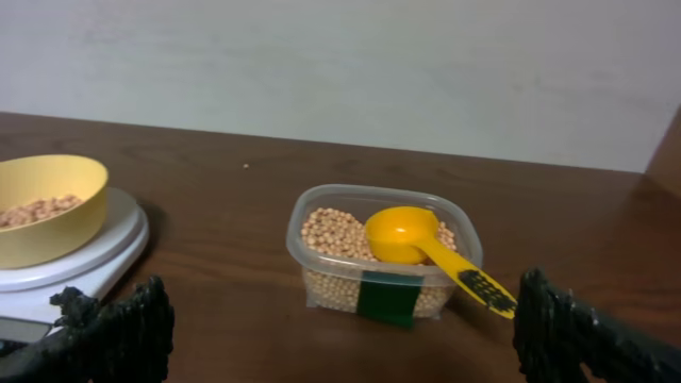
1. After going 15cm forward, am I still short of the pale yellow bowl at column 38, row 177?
Yes
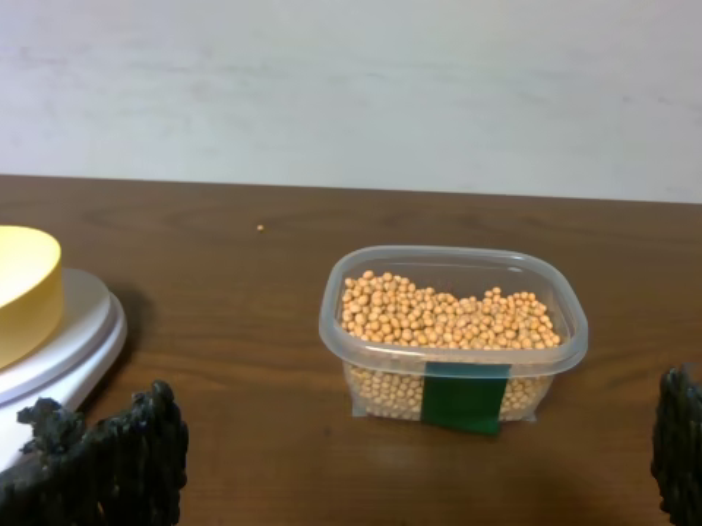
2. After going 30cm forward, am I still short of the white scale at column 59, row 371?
No
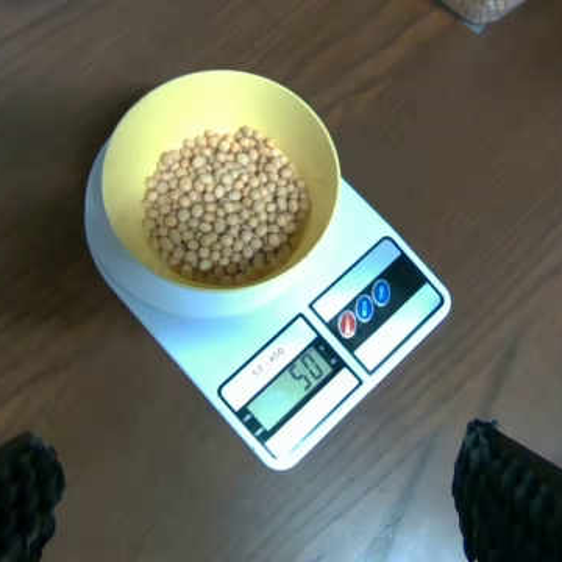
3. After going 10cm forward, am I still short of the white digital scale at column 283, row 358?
Yes
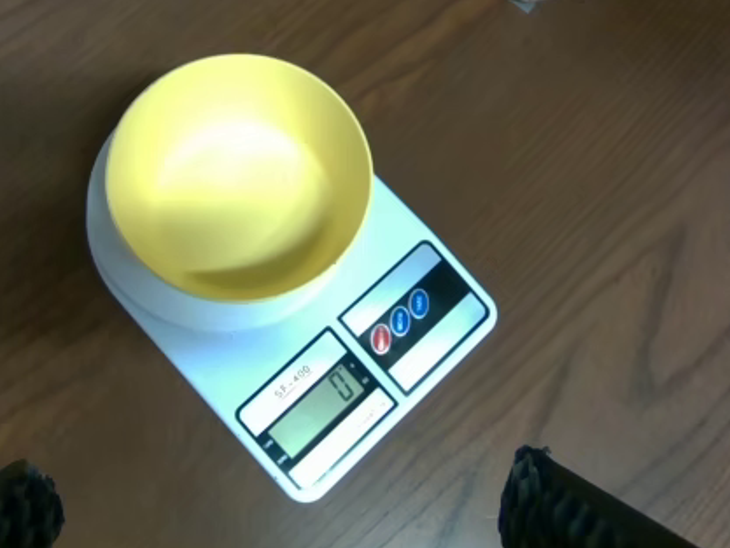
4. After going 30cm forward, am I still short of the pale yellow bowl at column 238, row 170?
No
